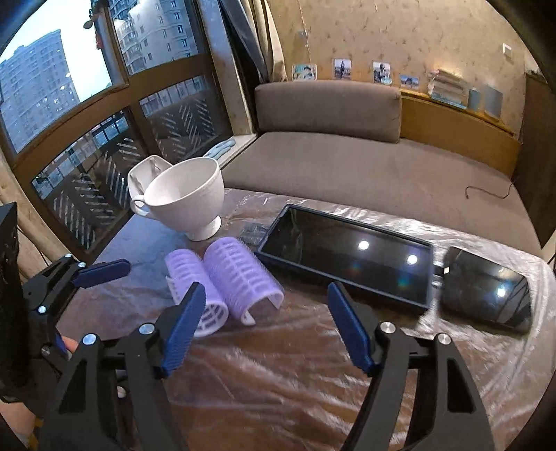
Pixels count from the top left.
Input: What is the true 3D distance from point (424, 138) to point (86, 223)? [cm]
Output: roughly 203 cm
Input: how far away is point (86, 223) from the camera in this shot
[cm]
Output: Estimated at 84 cm.
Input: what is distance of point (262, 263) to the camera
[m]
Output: Somewhere near 0.19 m.
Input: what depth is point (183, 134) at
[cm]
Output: Close to 123 cm.
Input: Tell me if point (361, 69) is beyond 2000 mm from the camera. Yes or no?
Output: No
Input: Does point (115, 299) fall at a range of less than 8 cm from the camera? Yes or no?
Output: No
